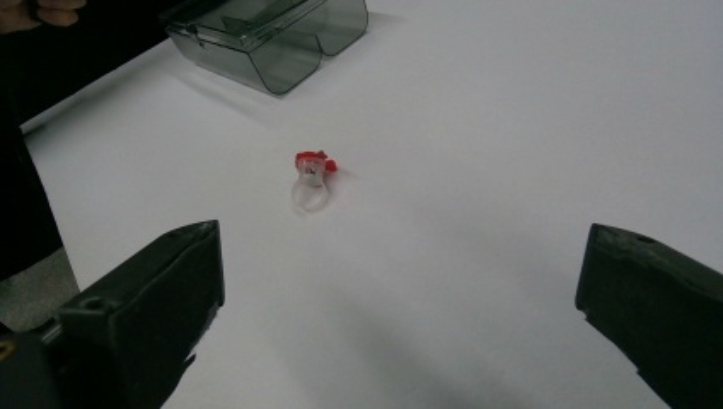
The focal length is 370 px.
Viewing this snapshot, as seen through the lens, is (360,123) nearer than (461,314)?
No

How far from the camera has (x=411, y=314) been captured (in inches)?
6.13

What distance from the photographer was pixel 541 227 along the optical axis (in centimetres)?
16.3

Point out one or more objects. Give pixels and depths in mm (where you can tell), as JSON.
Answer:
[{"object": "box", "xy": [263, 33], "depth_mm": 273}, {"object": "ring", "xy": [311, 174]}]

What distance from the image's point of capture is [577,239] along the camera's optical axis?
0.154 metres

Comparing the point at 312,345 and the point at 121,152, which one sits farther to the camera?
the point at 121,152

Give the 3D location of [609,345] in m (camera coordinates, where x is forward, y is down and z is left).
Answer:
(0.127, 0.049, -0.086)

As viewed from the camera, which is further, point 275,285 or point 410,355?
point 275,285

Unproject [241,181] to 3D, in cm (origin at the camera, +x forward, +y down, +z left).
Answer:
(25.2, -1.6, 8.1)

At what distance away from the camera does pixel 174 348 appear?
69 mm

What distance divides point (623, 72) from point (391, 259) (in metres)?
0.173

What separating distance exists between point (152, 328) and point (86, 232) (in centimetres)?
26.4

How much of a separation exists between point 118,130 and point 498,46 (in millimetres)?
360

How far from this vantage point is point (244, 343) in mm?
171

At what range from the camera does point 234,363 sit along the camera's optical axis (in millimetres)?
165

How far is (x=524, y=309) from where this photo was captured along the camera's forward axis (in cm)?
14.3

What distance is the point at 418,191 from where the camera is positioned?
0.198 meters

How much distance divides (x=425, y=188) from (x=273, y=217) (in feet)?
0.296
